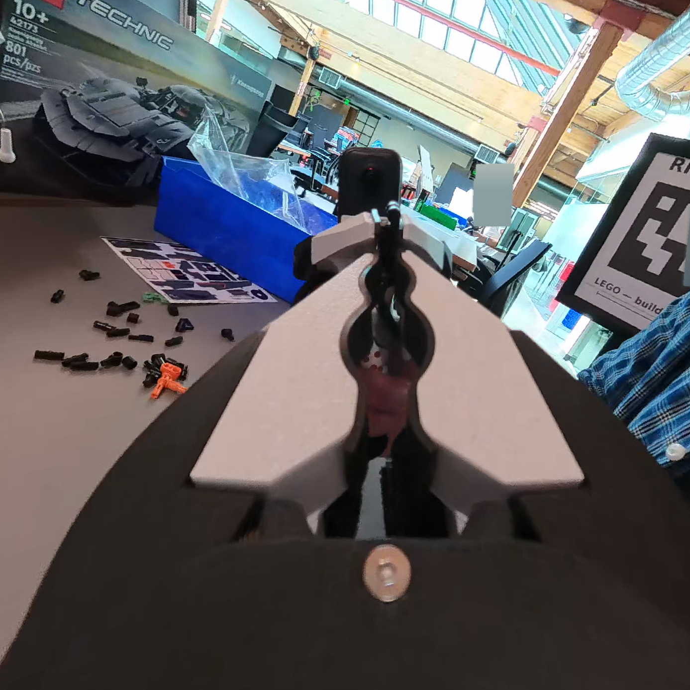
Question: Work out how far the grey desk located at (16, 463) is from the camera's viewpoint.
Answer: Around 0.242 m.

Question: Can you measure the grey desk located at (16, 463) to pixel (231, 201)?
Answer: Around 0.372 m.

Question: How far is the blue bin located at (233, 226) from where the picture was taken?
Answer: Around 0.534 m.

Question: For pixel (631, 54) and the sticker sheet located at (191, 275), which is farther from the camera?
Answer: Pixel (631, 54).

